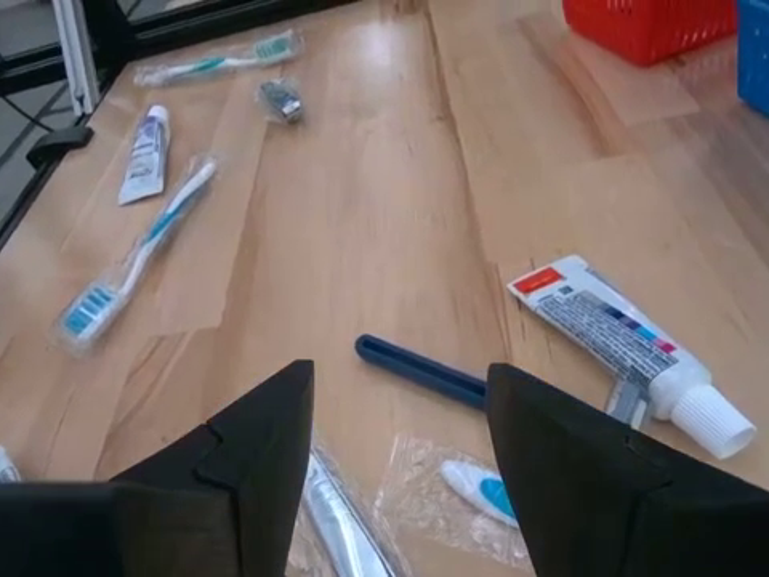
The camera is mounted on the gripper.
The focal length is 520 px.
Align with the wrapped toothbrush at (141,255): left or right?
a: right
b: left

b

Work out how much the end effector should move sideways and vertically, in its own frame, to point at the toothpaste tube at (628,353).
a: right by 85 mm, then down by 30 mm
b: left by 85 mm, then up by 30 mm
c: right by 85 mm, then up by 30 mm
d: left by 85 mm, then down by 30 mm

a

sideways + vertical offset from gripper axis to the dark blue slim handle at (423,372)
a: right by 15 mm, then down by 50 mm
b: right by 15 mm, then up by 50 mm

a

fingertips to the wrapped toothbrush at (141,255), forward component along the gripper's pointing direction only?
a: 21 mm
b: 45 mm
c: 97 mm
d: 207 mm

d

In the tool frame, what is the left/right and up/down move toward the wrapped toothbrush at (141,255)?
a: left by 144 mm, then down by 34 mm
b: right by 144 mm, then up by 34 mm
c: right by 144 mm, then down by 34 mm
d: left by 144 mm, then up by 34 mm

a

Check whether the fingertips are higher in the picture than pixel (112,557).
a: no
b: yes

b

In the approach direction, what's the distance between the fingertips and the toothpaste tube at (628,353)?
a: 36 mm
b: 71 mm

b

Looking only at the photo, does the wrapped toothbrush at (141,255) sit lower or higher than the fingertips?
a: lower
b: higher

b

